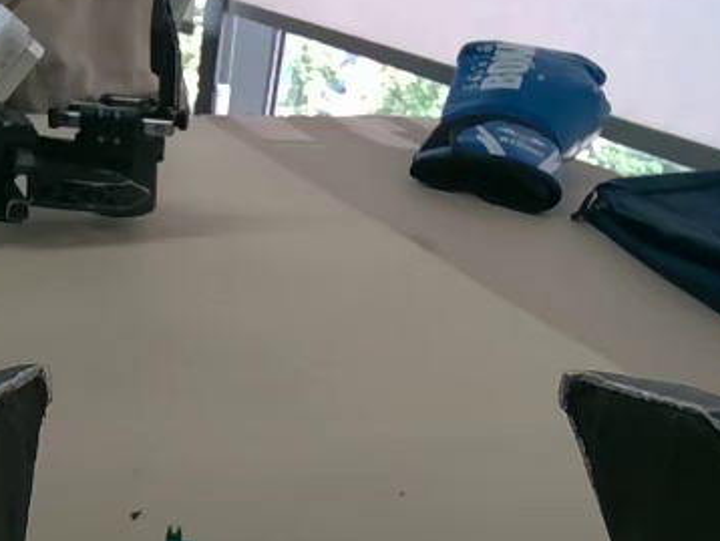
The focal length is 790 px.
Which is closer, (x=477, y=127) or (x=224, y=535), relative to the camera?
(x=224, y=535)

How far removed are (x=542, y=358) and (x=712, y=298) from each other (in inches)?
7.53

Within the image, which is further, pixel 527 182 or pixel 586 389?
pixel 527 182

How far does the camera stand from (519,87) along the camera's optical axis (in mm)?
802

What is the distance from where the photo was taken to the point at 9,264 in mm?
416

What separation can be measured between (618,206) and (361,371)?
0.380 meters

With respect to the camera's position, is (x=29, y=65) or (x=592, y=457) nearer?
(x=592, y=457)

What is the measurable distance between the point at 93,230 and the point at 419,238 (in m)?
0.234

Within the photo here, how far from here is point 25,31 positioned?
0.433 metres

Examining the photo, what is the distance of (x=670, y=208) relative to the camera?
696mm

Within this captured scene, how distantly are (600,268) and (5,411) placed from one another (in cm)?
56.7

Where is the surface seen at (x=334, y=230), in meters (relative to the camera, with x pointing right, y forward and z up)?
(-0.018, 0.573, 0.029)

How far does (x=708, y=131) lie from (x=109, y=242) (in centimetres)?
74.4

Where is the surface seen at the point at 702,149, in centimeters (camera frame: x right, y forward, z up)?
(38.6, 95.4, 13.6)

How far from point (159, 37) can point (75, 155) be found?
0.485 m

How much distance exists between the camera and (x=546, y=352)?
45.0 centimetres

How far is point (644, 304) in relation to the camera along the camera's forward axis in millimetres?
550

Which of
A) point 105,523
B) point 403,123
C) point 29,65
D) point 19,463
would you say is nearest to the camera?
point 19,463

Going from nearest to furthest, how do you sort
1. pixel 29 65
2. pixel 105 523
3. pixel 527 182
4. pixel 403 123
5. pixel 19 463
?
pixel 19 463 < pixel 105 523 < pixel 29 65 < pixel 527 182 < pixel 403 123

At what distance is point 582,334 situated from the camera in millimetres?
481

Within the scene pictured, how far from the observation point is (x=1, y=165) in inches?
17.44

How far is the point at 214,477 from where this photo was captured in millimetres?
286

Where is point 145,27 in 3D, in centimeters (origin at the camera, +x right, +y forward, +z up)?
(-25.1, 92.1, 28.7)
